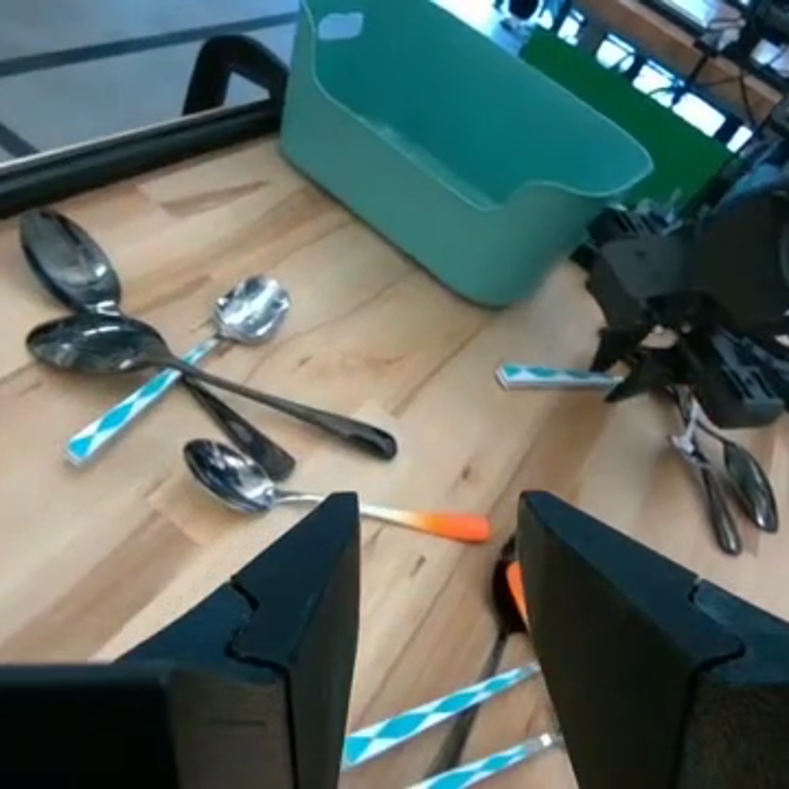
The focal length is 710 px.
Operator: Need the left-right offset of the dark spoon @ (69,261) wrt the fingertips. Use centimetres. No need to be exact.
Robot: 18cm left, approximately.
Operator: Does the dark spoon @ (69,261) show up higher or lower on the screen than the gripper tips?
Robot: In the image, the dark spoon @ (69,261) appears higher than the gripper tips.
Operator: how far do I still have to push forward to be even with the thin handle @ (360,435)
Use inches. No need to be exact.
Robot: Around 11in to go.
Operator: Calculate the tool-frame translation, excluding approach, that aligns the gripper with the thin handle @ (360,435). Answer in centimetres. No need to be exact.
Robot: The alignment correction needed for the thin handle @ (360,435) in the gripper's own frame is 2cm left and 10cm down.
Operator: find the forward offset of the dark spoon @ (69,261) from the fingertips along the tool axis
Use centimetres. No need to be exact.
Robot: Looks like 28cm.
